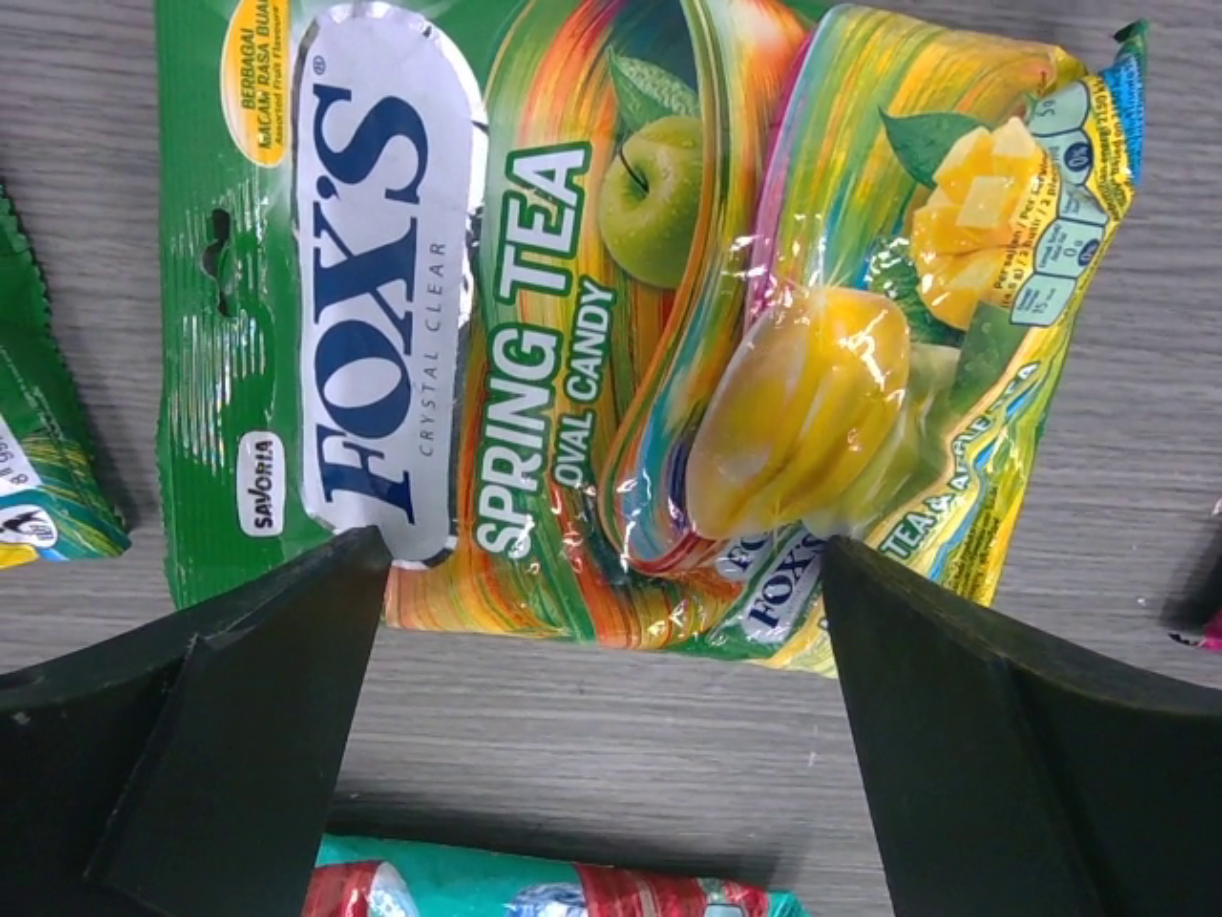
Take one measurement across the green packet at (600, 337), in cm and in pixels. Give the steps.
Actual size ≈ 14.9 cm
Edge pixels: (165, 337), (1070, 337)
Size in the image = 1070 − 165 = 905 px
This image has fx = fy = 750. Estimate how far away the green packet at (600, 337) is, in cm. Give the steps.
Depth = focal length × actual size ÷ size in the image = 750 × 14.9 ÷ 905 = 12.3 cm
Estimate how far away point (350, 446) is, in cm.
12.7
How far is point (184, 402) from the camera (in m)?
0.13
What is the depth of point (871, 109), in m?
0.11
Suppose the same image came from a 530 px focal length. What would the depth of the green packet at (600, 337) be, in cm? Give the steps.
Depth = focal length × actual size ÷ size in the image = 530 × 14.9 ÷ 905 = 8.7 cm
